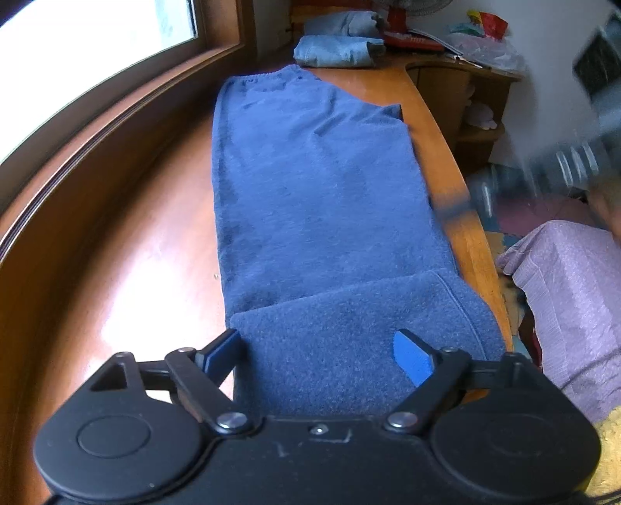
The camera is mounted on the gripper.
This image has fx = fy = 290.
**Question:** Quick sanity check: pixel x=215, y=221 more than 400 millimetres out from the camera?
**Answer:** No.

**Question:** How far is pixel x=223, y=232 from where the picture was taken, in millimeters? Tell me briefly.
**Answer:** Close to 258 millimetres.

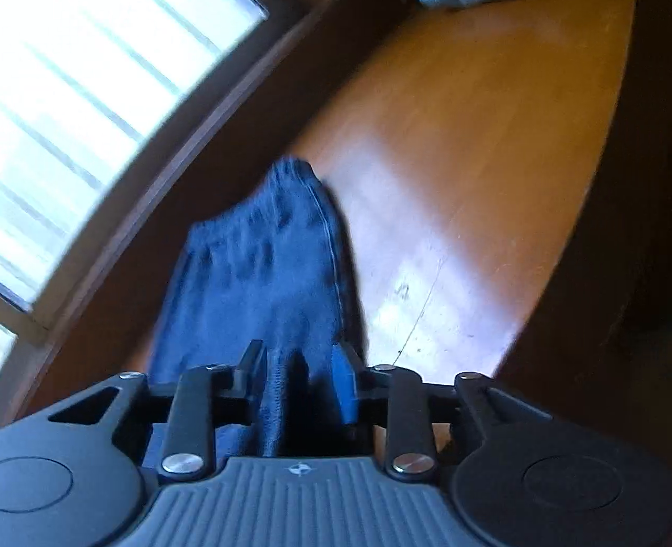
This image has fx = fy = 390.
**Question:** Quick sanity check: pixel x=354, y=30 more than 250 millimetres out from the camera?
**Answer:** Yes.

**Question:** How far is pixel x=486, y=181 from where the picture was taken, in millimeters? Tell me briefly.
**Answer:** Close to 216 millimetres.

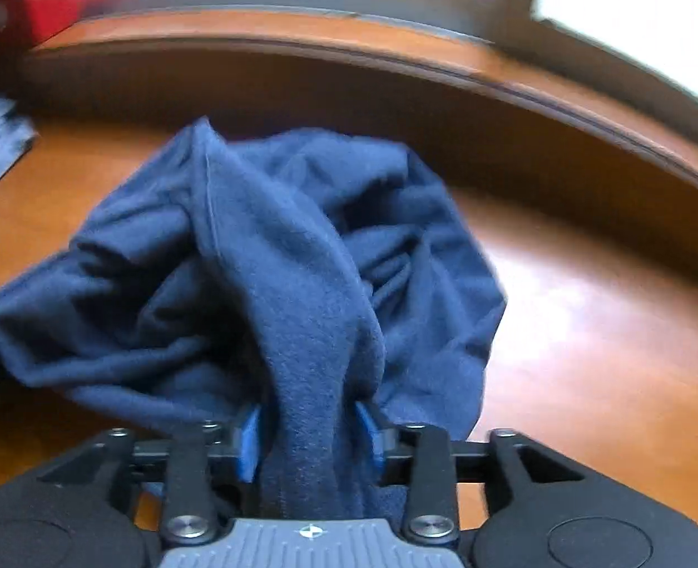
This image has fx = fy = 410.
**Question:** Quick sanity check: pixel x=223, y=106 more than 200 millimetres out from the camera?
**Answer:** Yes.

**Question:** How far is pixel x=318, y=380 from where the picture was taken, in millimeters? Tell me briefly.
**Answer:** Close to 124 millimetres.

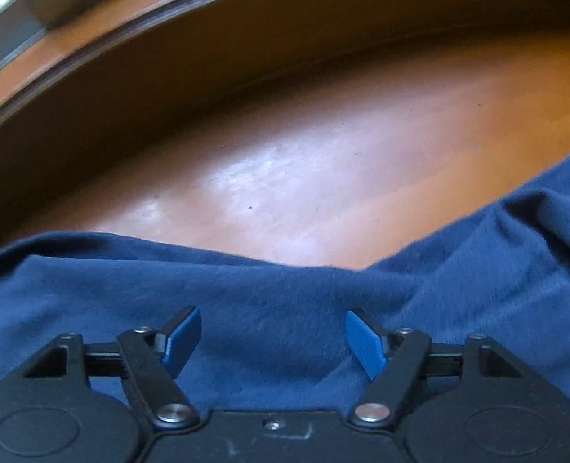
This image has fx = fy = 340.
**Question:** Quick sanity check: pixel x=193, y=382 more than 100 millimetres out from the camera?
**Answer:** Yes.

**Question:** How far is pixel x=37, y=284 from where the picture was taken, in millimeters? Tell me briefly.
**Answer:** Close to 170 millimetres.

